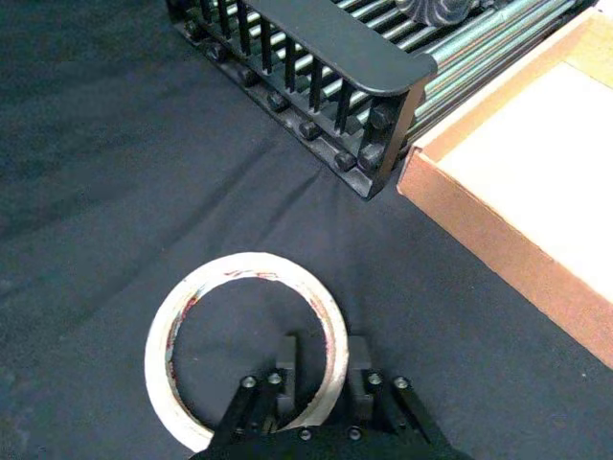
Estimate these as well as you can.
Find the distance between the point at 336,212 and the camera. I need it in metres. 0.222 m
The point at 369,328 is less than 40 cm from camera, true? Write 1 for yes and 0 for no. 1
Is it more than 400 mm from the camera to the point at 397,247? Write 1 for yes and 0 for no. 0
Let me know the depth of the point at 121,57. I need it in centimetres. 28.1 cm
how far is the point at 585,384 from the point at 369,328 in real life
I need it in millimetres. 107 mm
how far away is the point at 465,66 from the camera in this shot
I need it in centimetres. 19.6 cm
